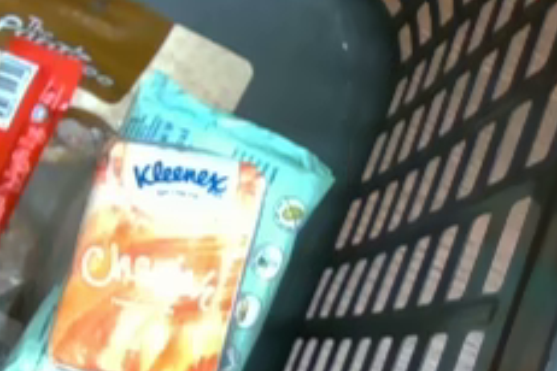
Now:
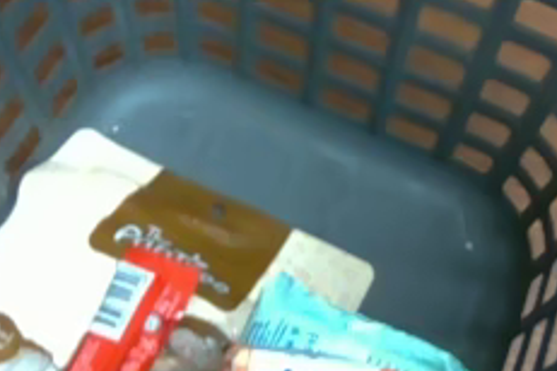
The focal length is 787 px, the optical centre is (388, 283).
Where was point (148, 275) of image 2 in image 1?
[32, 67]
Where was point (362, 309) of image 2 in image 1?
[239, 105]
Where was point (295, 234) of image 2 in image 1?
[176, 29]
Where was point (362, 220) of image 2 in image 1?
[242, 17]
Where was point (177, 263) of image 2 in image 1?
[59, 56]
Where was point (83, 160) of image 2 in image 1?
out of view
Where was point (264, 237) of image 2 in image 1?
[145, 31]
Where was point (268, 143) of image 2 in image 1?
out of view
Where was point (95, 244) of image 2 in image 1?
out of view
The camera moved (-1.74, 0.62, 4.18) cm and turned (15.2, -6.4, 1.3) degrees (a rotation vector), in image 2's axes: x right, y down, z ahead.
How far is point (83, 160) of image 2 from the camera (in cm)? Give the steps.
In image 1: out of view, so can't triangulate
Estimated depth ≈ 36.2 cm
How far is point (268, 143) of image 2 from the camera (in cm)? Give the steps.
In image 1: out of view, so can't triangulate
Estimated depth ≈ 39.1 cm
